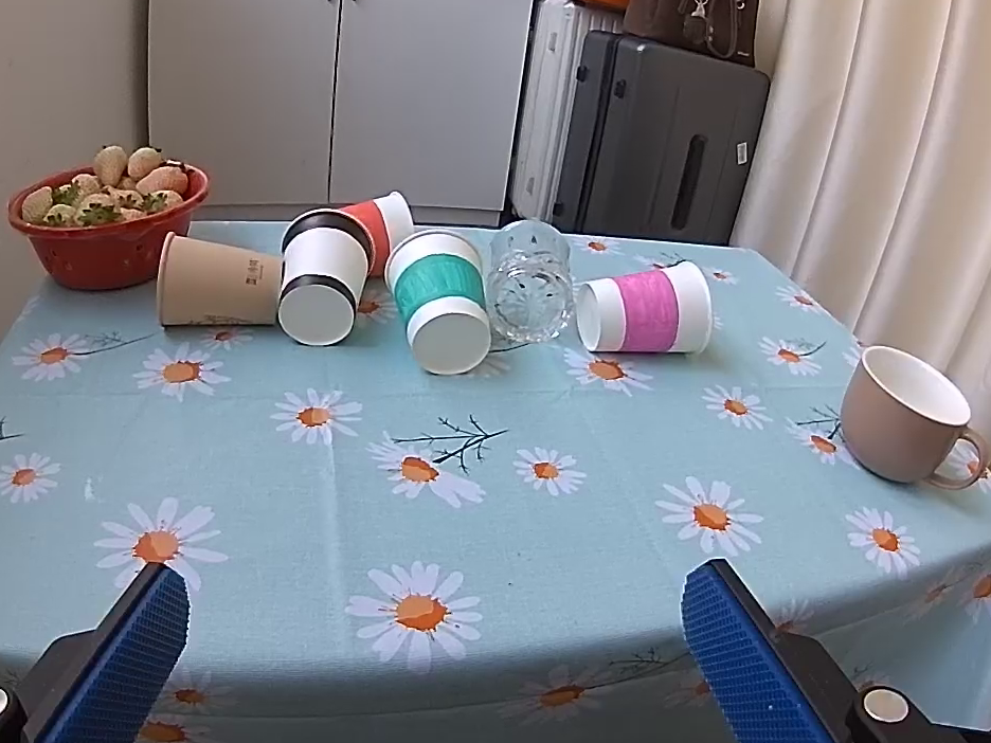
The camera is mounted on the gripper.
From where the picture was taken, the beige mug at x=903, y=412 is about 36.4 cm away.
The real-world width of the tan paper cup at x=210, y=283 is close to 5.8 cm.
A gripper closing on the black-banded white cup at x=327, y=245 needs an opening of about 6.0 cm.
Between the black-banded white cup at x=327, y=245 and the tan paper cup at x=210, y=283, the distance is 9.1 cm.
